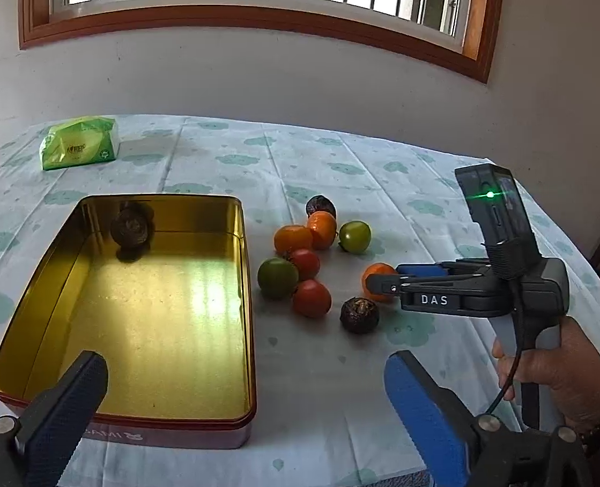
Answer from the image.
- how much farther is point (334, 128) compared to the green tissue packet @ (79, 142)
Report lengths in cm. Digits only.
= 54.9
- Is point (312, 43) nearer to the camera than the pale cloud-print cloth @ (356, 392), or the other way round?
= pale cloud-print cloth @ (356, 392)
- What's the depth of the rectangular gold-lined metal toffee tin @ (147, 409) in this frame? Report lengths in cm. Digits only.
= 18.9
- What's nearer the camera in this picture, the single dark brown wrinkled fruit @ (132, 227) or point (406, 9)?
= single dark brown wrinkled fruit @ (132, 227)
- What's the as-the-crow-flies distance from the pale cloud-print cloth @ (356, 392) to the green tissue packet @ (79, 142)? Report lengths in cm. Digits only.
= 52.4
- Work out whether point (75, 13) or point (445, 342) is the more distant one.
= point (75, 13)
